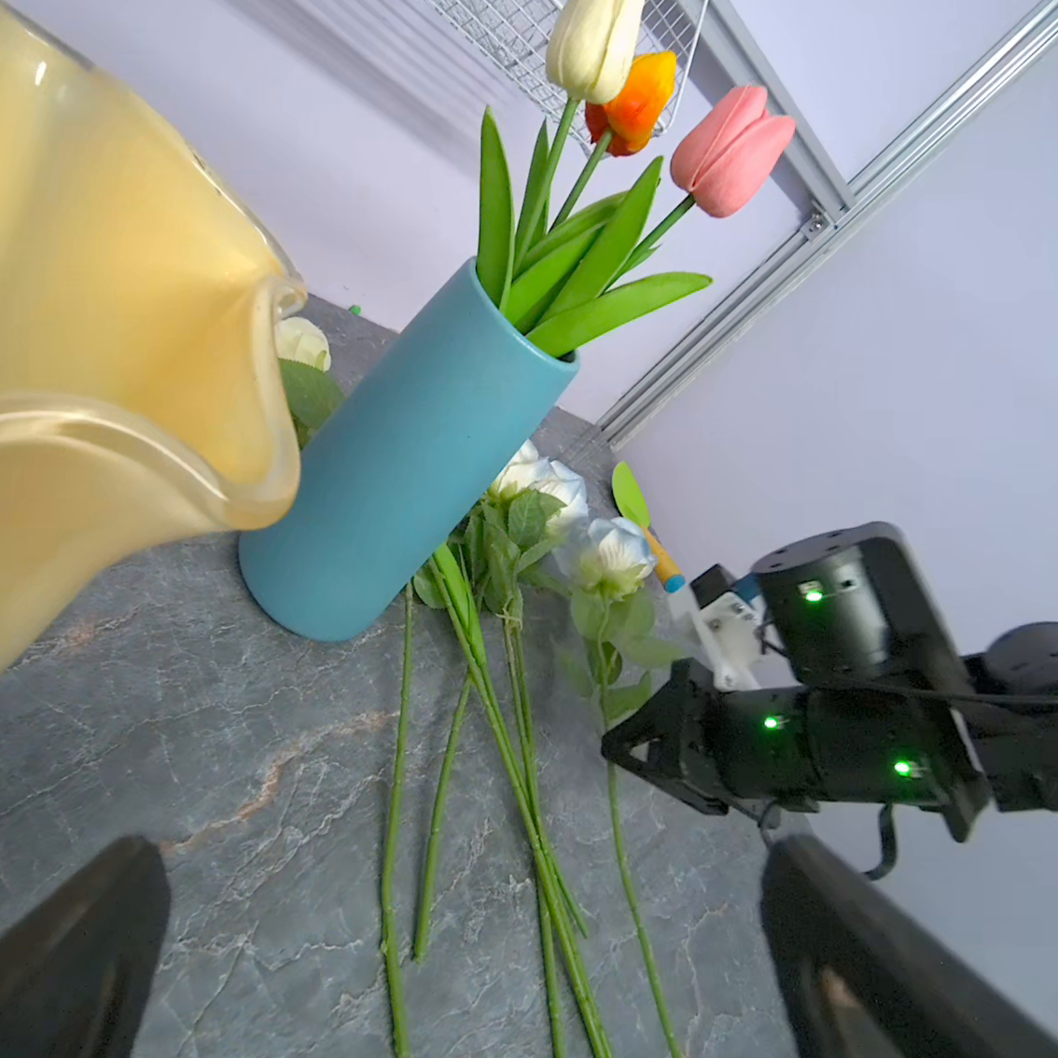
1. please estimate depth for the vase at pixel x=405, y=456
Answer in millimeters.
about 304 mm
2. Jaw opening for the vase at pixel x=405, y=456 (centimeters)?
about 8.3 cm
